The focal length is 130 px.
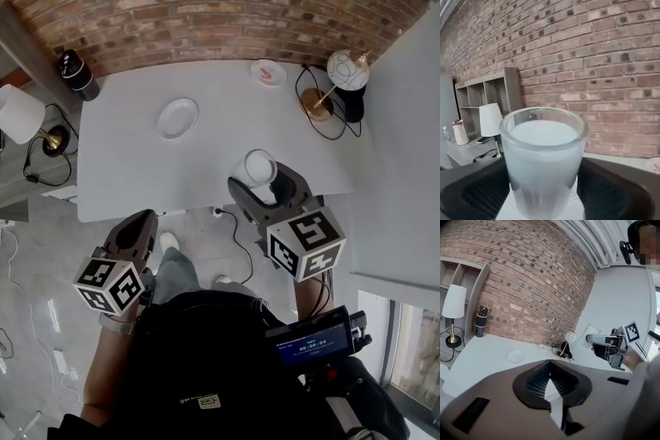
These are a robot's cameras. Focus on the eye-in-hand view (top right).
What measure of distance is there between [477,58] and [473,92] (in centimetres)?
37.3

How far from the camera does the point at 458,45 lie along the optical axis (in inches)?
52.24

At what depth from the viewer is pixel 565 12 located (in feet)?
1.94

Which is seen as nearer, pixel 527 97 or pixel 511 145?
pixel 511 145

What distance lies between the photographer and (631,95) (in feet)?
1.81

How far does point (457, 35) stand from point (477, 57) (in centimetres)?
72.7

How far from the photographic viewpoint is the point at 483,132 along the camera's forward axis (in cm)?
68.1

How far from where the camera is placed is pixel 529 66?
0.81m

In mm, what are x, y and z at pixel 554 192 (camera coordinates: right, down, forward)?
(4, 55, 77)

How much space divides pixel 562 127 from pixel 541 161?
1.38 inches

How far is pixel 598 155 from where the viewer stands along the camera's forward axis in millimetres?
704

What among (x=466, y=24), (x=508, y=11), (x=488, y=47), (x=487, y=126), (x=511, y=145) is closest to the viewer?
(x=511, y=145)

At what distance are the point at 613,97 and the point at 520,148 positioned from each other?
63.6 centimetres

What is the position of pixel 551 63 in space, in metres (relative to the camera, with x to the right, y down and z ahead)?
(0.014, -0.281, 0.719)

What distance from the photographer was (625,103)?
1.889 feet

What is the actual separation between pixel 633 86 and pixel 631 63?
11.0 centimetres

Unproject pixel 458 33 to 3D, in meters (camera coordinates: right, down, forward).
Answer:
(-1.227, -1.011, 1.270)

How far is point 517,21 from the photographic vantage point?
0.76 m

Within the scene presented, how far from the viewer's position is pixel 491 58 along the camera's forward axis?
1.00 meters

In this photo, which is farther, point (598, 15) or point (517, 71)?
point (517, 71)

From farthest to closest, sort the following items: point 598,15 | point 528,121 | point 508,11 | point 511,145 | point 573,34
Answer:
point 508,11 > point 573,34 > point 598,15 > point 528,121 > point 511,145

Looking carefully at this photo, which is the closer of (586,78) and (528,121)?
(528,121)

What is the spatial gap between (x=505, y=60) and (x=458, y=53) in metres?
1.08
